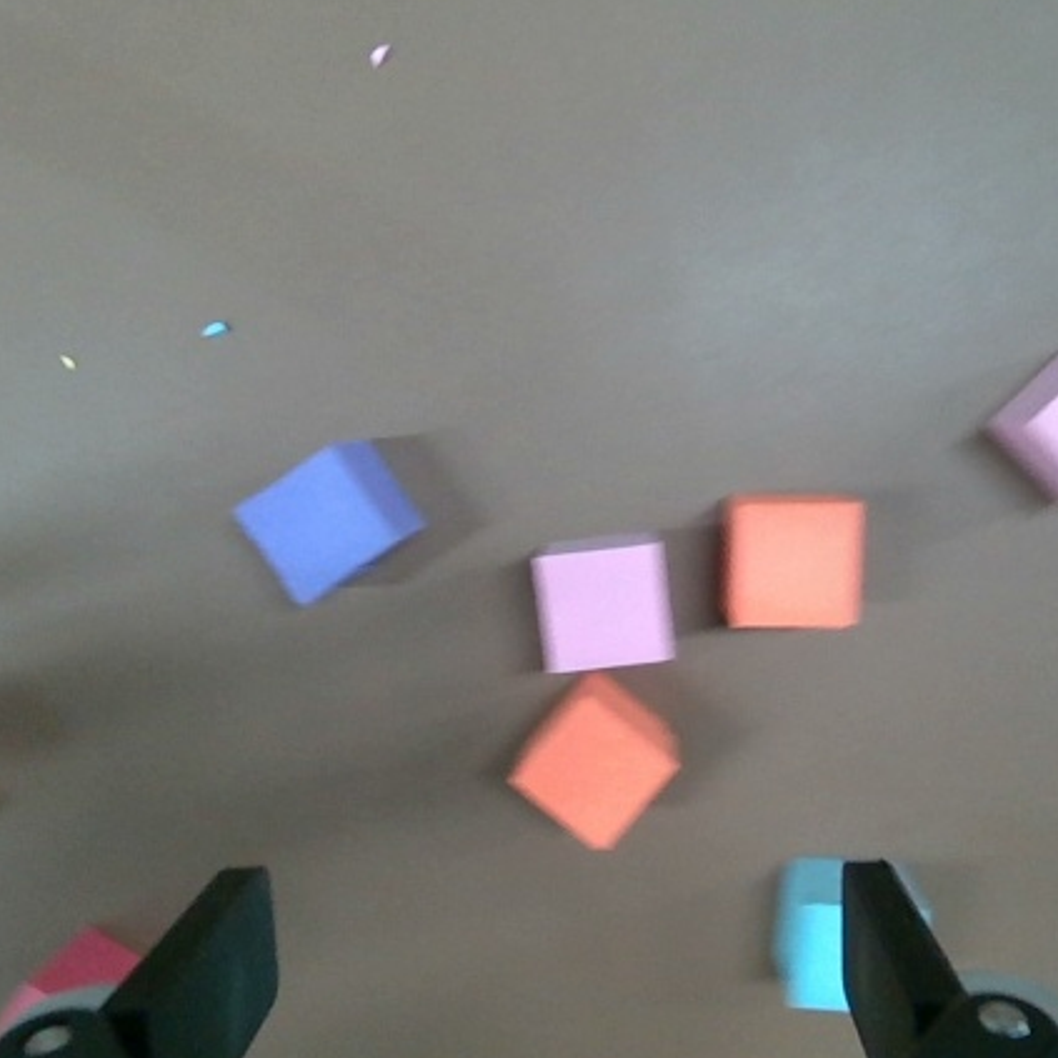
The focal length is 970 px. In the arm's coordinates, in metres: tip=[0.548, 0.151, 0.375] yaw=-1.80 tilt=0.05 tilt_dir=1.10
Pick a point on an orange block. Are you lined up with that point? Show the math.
Orange block: pixel (604, 751)
Where the gripper would land: (629, 577)
Error right in the image: about -0.015 m
Error up in the image: about -0.091 m
Image right, in the arm's axes = (cos(yaw), sin(yaw)) = (cos(-1.80), sin(-1.80)) = (-0.227, -0.974)
Image up, in the arm's axes = (-sin(yaw), cos(yaw)) = (0.974, -0.227)
Move = error right * image right + error up * image up = -0.015 * (-0.227, -0.974) + (-0.091) * (0.974, -0.227) = (-0.085, 0.035) m
Target = tip + move = (0.548, 0.151) + (-0.085, 0.035) = (0.463, 0.186) m
Length of the move = sqrt((-0.085)^2 + 0.035^2) = 0.092 m
Lined up (within 0.02 m)? 0.092 >= 0.02, so no
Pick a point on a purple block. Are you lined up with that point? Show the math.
Purple block: pixel (599, 589)
Where the gripper would land: (629, 577)
Error right in the image: about -0.015 m
Error up in the image: about -0.006 m
Image right, in the arm's axes = (cos(yaw), sin(yaw)) = (cos(-1.80), sin(-1.80)) = (-0.227, -0.974)
Image up, in the arm's axes = (-sin(yaw), cos(yaw)) = (0.974, -0.227)
Move = error right * image right + error up * image up = -0.015 * (-0.227, -0.974) + (-0.006) * (0.974, -0.227) = (-0.002, 0.016) m
Target = tip + move = (0.548, 0.151) + (-0.002, 0.016) = (0.546, 0.167) m
Length of the move = sqrt((-0.002)^2 + 0.016^2) = 0.016 m
Lined up (within 0.02 m)? 0.016 < 0.02, so yes
